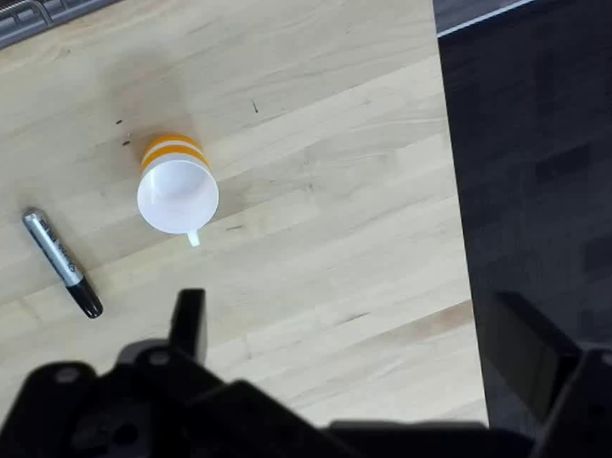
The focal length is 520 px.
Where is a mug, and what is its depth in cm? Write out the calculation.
Location: (179, 188)
Edge pixels: (142, 169), (217, 204)
Size in the image = √((217 - 142)² + (204 - 169)²) = 83 px
Physical size ≈ 7.4 cm
Distance from the camera = focal length · physical size / size in the image = 520 · 7.4 / 83 = 46.4 cm
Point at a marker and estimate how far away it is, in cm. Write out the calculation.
Location: (40, 229)
Edge pixels: (28, 210), (96, 316)
Size in the image = √((96 - 28)² + (316 - 210)²) = 126 px
Physical size ≈ 13.9 cm
Distance from the camera = focal length · physical size / size in the image = 520 · 13.9 / 126 = 57.4 cm
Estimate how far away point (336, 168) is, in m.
0.57
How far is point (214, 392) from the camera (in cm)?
9.6
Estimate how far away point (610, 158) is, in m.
1.68
